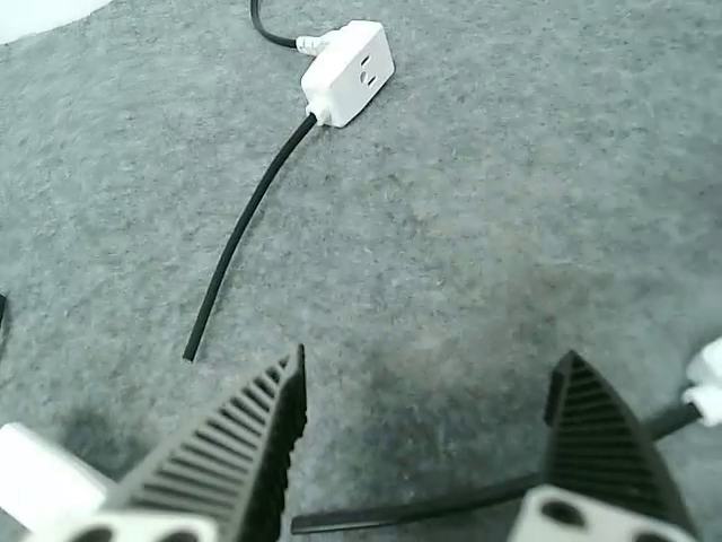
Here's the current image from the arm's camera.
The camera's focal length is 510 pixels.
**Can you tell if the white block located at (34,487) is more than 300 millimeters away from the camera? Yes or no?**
No.

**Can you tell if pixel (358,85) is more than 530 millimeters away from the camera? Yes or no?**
No.

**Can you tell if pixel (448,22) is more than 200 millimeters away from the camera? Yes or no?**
Yes.

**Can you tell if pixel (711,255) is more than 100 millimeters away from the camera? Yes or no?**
Yes.

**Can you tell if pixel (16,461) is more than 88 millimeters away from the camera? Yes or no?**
Yes.

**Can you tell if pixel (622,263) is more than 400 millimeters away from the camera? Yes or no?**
No.

